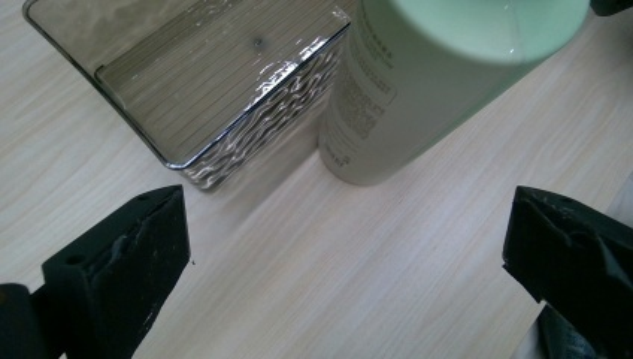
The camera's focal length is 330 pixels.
Operator: From the camera, how far is the bottle at (417,83)? Answer in cm. No need to be exact.
Robot: 12 cm
Operator: What depth does the camera see the spot at pixel (541,332) at? Answer in cm. No need to be exact.
Robot: 26 cm
Operator: How far back from the lens is the spot at pixel (485,38)? Answer in cm. No need to be exact.
Robot: 10 cm
Operator: between the spot at pixel (551,89) and the spot at pixel (348,184) which is further from camera
Robot: the spot at pixel (551,89)
Operator: From where this photo was taken, how far away is the spot at pixel (48,96)? Answer in cm. No need to be exact.
Robot: 27 cm
Operator: How far does the camera sit from the spot at pixel (469,250)? Answer in cm. No need to be exact.
Robot: 27 cm
Operator: From where this photo was taken, how far away is the spot at pixel (42,129)? Answer in cm. No need to be exact.
Robot: 26 cm
